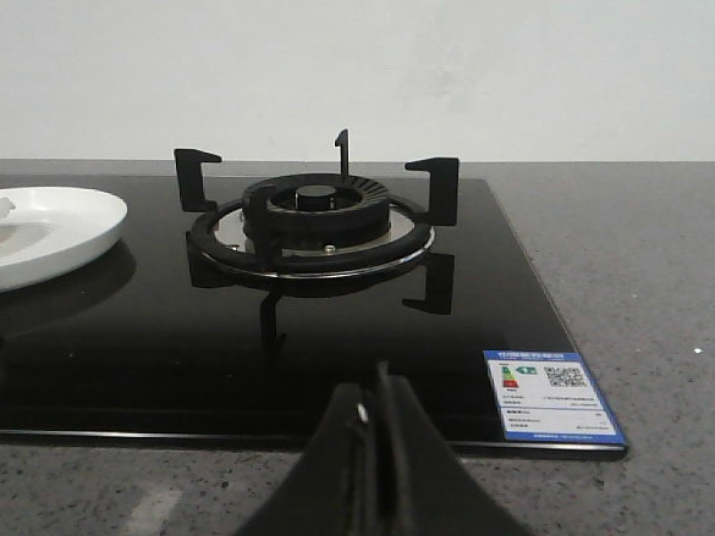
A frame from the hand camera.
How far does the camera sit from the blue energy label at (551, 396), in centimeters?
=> That's 26.3 cm.
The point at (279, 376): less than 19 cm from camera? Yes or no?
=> No
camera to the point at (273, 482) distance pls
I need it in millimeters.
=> 228 mm.
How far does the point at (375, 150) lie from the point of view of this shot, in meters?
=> 0.713 m or so.
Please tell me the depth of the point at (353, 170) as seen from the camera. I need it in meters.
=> Depth: 0.673 m.
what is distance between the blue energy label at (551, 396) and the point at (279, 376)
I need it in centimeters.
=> About 12.3 cm.
